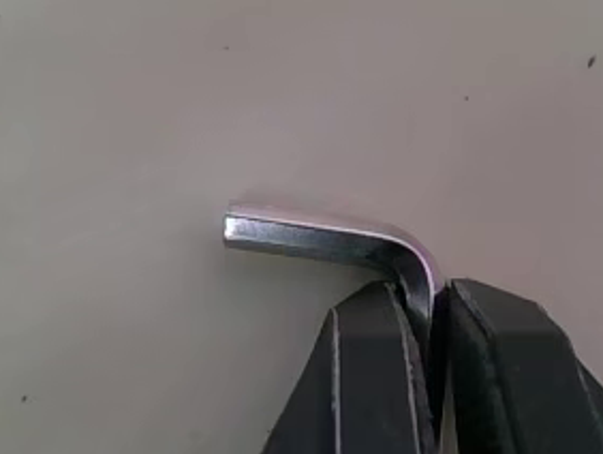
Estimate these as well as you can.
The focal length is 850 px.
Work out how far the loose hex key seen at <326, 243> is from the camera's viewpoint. about 10.0 cm
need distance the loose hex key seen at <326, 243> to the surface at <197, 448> about 2.8 cm
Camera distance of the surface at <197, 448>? about 9.7 cm
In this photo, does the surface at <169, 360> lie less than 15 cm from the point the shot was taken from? yep
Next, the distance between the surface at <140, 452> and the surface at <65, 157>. about 3.8 cm
